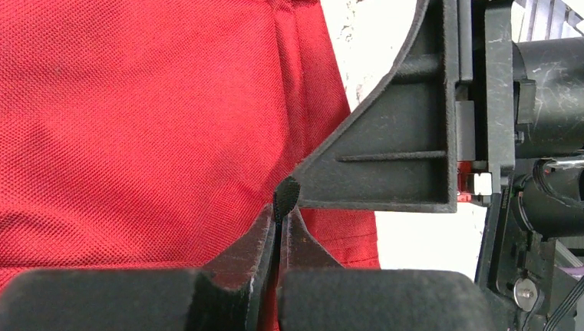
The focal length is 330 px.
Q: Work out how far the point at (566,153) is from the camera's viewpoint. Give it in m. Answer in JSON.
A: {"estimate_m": 0.15}
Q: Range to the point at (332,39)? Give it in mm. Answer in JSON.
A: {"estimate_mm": 302}
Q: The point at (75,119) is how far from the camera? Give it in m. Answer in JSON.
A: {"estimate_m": 0.14}
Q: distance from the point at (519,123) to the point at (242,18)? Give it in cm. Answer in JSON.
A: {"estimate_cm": 15}
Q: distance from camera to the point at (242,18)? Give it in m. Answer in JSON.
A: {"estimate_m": 0.19}
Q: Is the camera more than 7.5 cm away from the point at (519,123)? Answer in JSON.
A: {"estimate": true}
